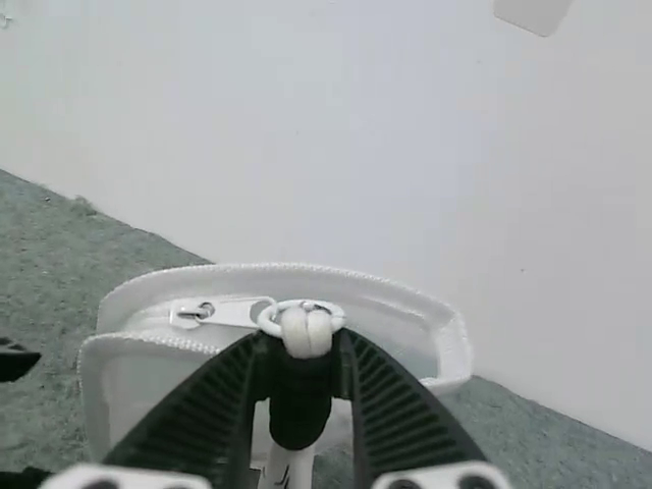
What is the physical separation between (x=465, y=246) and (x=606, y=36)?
8.05 inches

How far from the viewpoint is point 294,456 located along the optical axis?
0.136 metres

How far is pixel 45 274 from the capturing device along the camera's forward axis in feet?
1.373

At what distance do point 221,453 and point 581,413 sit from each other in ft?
1.517

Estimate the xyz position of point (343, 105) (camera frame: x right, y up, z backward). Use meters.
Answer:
(0.008, 0.133, -0.435)

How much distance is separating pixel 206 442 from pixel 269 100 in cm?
41.1

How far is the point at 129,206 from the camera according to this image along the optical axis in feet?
1.733

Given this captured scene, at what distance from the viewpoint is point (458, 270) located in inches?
17.68

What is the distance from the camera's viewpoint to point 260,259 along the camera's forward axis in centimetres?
50.7

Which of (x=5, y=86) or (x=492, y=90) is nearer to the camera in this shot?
(x=492, y=90)

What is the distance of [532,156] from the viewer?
1.305 ft

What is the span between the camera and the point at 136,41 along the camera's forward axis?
1.588 feet

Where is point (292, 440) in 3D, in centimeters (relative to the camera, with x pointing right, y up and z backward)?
(-1.2, -5.6, -13.3)

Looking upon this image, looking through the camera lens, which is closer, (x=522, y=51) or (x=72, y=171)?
(x=522, y=51)

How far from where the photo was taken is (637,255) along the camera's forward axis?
0.396 m

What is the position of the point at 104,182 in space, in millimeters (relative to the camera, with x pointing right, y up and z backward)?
(-264, 72, -529)

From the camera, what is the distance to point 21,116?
550mm

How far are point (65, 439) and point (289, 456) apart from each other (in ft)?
0.715

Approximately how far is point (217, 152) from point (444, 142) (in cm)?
23.1

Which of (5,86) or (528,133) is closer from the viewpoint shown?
(528,133)

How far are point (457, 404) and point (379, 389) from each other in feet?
1.141
